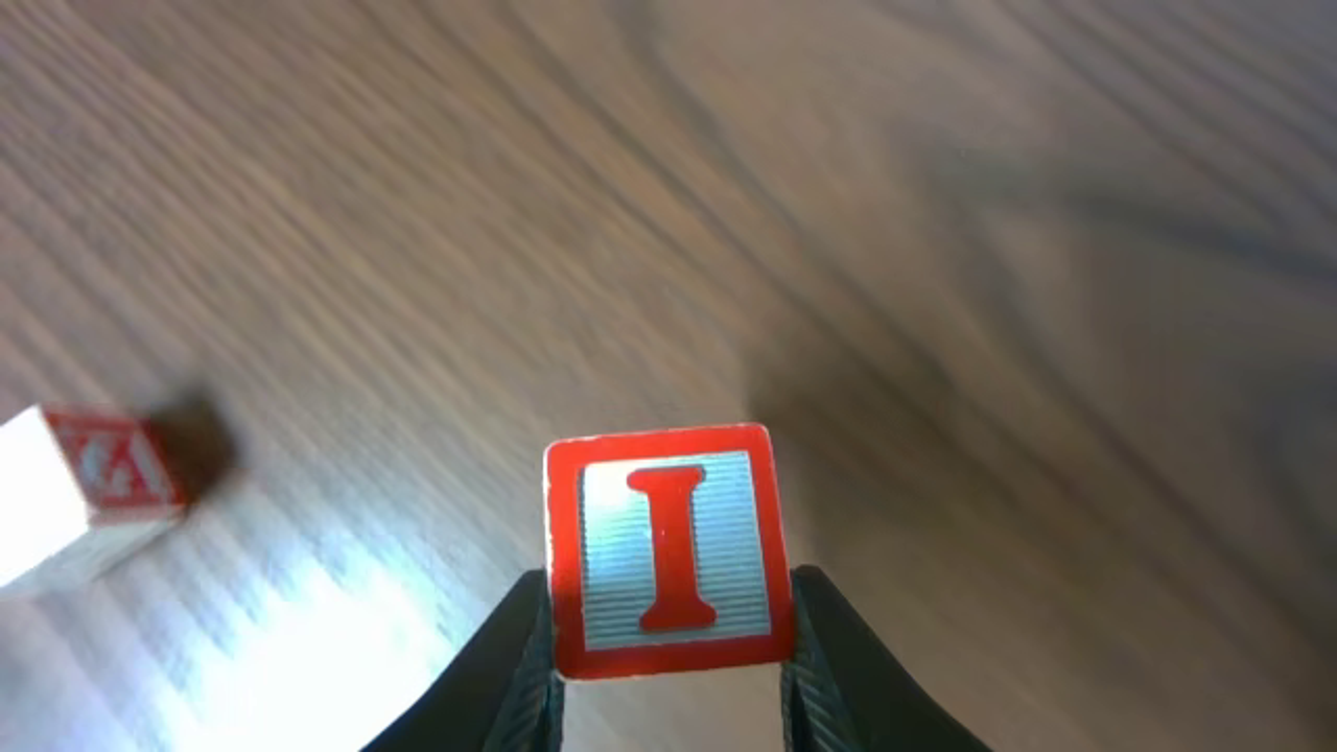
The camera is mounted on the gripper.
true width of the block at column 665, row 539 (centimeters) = 3.0
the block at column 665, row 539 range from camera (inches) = 3.4
